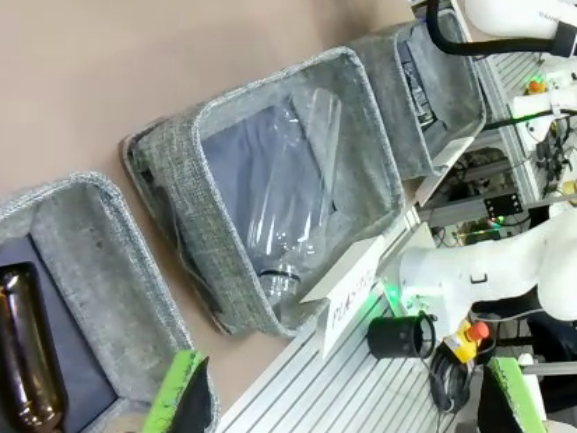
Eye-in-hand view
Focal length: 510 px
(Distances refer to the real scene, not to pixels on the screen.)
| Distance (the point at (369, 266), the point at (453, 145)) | 0.339 m |
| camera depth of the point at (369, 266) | 0.574 m |
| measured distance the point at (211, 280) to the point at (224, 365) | 0.105 m |
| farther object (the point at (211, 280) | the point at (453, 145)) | the point at (453, 145) |
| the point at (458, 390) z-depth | 1.082 m |
